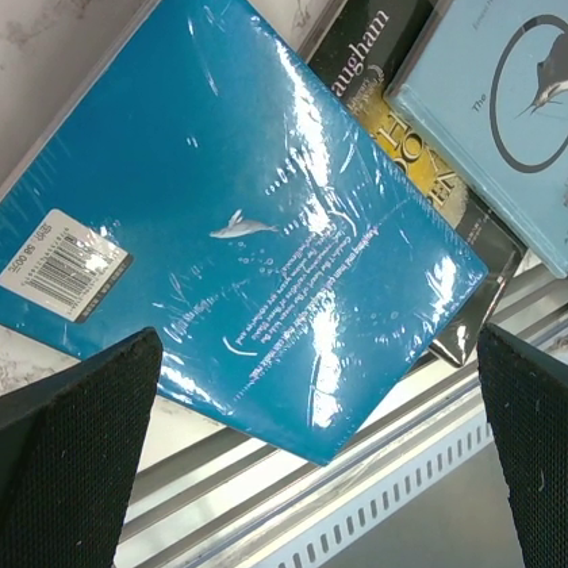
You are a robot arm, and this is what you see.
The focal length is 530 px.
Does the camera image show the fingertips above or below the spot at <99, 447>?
above
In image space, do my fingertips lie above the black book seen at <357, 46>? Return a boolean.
false
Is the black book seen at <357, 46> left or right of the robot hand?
right
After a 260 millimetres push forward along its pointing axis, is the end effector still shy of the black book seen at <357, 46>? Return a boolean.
false
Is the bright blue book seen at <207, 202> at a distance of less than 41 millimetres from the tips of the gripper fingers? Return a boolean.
false
